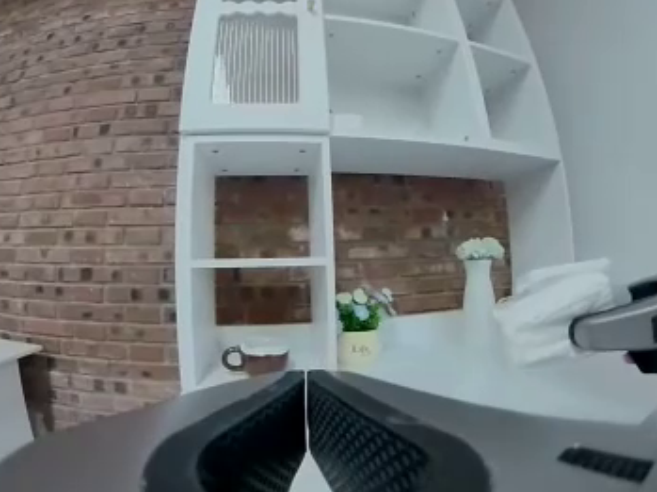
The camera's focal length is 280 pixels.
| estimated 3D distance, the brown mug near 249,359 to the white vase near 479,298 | 62 cm |
